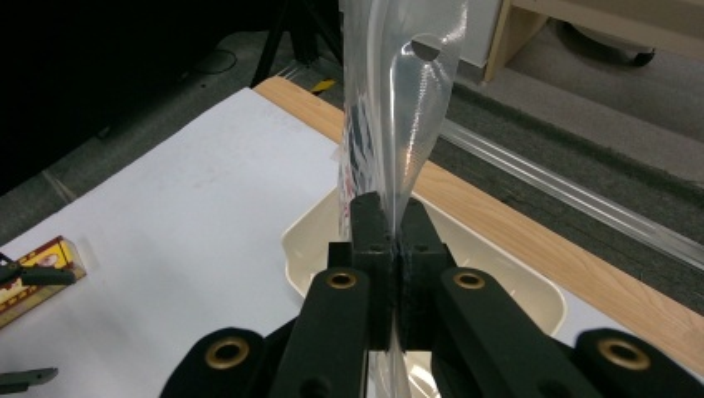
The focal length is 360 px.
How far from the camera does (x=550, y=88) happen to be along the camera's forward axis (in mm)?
1411

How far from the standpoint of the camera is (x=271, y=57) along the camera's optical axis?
1.493m

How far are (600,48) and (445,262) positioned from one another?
1883 mm

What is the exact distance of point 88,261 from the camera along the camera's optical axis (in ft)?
1.486

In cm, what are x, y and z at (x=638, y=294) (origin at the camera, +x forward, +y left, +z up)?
(39.2, -31.5, -10.5)

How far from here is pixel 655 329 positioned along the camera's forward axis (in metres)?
0.371

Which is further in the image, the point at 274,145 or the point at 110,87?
the point at 110,87

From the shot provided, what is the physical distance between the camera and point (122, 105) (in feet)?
4.547

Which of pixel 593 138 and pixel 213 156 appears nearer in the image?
pixel 213 156

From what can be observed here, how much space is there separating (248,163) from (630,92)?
1.515 meters

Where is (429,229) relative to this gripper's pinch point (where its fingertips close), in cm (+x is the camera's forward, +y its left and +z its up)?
(-2.4, -1.0, -0.1)

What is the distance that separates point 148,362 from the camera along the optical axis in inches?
14.83

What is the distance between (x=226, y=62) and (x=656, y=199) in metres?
1.779

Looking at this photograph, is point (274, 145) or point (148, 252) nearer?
point (148, 252)

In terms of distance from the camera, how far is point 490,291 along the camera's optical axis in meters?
0.067

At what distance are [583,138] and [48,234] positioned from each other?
1.474 meters

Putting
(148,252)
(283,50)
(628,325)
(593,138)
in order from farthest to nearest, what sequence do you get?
(283,50) > (593,138) > (148,252) > (628,325)

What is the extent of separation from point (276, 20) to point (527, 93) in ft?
3.392

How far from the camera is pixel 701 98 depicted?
1.306m

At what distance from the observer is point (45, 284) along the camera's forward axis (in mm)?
341

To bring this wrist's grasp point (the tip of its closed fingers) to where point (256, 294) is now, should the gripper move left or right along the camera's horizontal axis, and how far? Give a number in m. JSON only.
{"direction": "left", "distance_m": 0.116}

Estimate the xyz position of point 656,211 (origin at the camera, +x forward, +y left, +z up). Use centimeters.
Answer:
(108.8, -92.9, -4.0)

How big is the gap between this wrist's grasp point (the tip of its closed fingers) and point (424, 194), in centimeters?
38.7

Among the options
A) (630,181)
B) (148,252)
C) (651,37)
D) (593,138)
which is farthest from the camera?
(593,138)

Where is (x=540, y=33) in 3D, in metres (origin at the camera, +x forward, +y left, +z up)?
(1.610, -0.851, 0.740)

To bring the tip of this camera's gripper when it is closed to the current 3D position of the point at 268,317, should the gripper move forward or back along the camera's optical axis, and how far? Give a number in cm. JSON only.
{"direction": "forward", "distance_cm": 28.1}

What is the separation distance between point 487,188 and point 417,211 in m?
1.193
